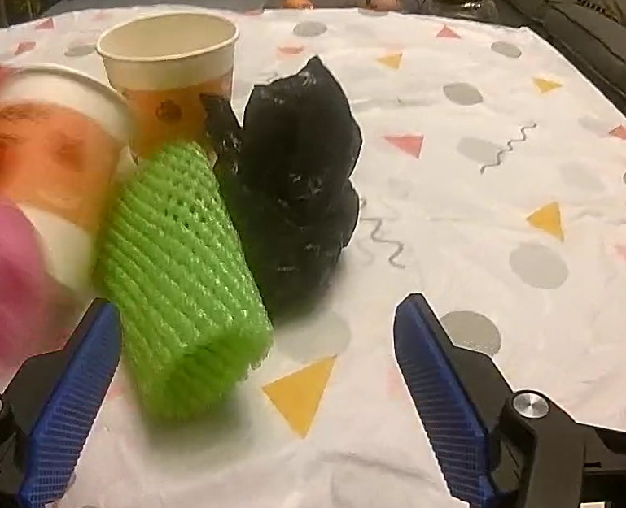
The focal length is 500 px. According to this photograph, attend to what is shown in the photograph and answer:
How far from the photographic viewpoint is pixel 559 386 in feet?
0.59

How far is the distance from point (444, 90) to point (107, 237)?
0.926ft

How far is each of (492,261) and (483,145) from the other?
108mm

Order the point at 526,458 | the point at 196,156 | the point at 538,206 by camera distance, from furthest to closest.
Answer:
1. the point at 538,206
2. the point at 196,156
3. the point at 526,458

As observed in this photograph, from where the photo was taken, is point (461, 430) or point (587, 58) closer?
point (461, 430)

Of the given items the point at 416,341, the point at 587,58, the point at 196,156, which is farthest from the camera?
the point at 587,58

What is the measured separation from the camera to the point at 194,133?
229 millimetres

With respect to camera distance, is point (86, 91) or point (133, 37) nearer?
point (86, 91)

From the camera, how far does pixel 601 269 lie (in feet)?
0.75

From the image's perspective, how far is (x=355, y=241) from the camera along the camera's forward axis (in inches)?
9.33

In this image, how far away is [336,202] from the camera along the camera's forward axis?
0.20m

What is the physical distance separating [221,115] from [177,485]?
0.15m

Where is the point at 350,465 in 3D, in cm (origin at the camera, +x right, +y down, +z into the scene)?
(1.4, 7.1, 15.7)

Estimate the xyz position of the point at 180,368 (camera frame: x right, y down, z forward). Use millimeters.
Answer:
(-39, 35, 146)

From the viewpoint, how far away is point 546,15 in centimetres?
171.1

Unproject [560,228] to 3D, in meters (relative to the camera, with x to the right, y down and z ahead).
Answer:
(0.135, -0.010, 0.250)

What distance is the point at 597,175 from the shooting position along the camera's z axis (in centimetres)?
29.1

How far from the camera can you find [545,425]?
0.07m

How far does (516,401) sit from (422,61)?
0.38 meters

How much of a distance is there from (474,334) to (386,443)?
6.3 centimetres

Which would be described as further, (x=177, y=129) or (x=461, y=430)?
(x=177, y=129)

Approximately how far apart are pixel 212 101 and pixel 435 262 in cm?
12.7

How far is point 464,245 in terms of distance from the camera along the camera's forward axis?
0.24m
